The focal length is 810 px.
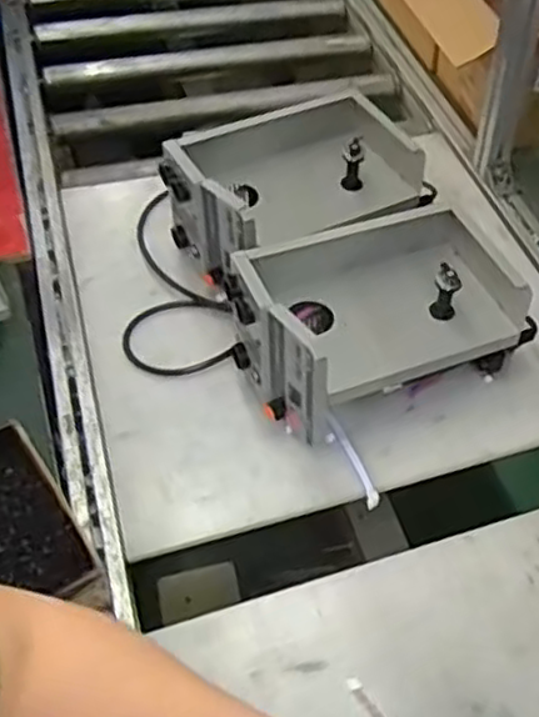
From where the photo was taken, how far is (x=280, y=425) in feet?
2.926

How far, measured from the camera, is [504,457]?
0.891m

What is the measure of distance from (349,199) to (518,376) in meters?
0.316

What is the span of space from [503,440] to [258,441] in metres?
0.277

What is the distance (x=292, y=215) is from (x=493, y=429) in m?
0.378

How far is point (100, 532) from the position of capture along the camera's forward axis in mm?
831

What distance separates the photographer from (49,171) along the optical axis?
118.0 centimetres

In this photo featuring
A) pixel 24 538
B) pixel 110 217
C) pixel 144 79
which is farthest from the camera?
pixel 144 79

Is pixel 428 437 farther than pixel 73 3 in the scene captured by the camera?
No

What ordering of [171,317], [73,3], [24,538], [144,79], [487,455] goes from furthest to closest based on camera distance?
[73,3] → [144,79] → [171,317] → [487,455] → [24,538]

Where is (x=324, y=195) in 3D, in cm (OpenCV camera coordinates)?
(7.3, -21.2, 103.9)

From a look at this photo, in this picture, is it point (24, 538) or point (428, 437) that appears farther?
point (428, 437)

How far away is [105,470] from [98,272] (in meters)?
0.303

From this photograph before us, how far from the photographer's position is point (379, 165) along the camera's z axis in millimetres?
1028

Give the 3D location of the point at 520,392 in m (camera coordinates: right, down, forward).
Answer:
(0.300, 0.041, 0.934)

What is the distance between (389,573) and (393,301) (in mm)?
302

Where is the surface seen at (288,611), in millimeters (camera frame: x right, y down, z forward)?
(21, 236, 772)

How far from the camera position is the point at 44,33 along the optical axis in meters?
1.474

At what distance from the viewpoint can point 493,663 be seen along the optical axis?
2.407 feet

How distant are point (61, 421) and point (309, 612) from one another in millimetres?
345

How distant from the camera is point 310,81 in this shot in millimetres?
1420

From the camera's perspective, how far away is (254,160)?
104.2cm

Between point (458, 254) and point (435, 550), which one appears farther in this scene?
point (458, 254)
